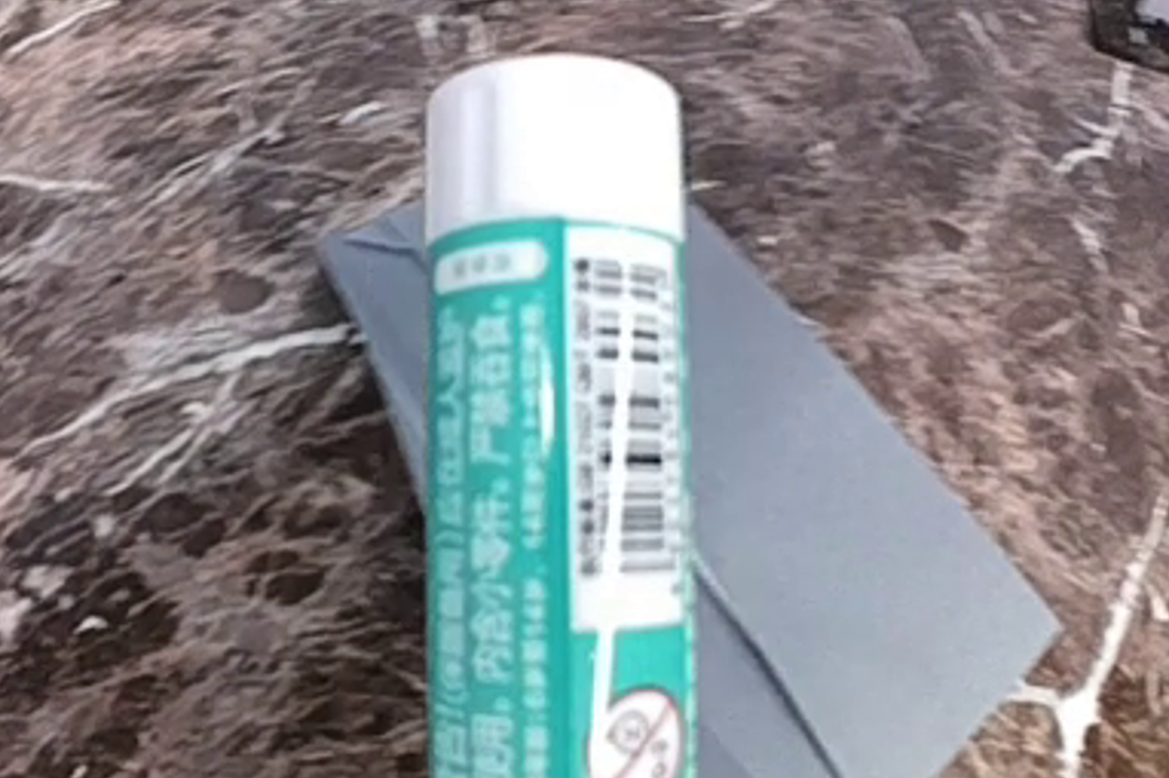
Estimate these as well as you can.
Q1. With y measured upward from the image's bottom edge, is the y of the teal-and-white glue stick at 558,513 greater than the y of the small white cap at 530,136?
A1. no

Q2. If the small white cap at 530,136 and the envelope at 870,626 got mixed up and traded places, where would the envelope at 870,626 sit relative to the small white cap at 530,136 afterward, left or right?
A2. left

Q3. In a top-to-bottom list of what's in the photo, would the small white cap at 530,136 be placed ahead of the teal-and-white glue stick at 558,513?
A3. yes

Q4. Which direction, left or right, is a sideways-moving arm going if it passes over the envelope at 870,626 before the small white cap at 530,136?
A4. left

